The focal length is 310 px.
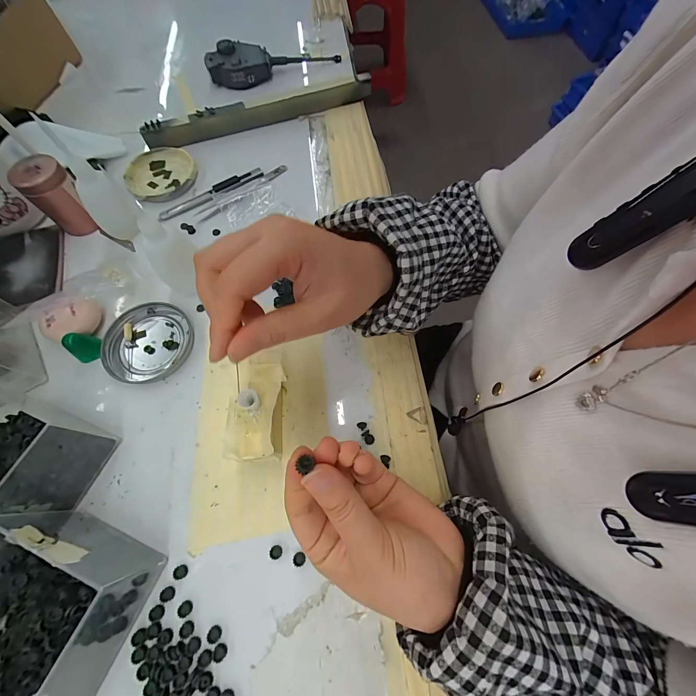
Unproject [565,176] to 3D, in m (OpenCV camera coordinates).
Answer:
(0.141, -0.111, 0.201)

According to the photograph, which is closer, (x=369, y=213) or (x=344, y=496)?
(x=344, y=496)

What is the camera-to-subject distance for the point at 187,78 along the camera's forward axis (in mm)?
449

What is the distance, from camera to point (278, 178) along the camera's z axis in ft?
1.230

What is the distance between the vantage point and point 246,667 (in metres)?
0.206

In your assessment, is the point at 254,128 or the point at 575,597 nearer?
the point at 575,597

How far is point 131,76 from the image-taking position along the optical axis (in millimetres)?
599

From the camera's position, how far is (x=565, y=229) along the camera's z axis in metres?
0.198

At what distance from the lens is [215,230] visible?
345mm

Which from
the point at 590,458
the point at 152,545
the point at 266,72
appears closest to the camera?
the point at 590,458

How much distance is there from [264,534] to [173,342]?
0.615ft

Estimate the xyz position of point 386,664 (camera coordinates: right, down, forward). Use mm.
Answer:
(26, 209, 206)

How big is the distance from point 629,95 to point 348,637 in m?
0.370

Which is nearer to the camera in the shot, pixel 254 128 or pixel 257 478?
pixel 257 478

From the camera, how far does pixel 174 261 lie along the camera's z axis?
0.273 metres

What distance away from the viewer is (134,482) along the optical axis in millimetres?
250

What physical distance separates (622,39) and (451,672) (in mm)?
2589

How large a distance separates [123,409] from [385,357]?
23.4 cm

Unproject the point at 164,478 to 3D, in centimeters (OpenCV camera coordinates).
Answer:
(-14.8, 10.6, 25.1)

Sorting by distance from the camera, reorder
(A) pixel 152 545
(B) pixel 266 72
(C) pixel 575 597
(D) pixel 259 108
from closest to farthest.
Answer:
1. (C) pixel 575 597
2. (A) pixel 152 545
3. (D) pixel 259 108
4. (B) pixel 266 72

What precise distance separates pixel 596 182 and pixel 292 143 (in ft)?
1.283

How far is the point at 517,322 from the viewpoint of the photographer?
0.723ft

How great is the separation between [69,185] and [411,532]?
43.2cm
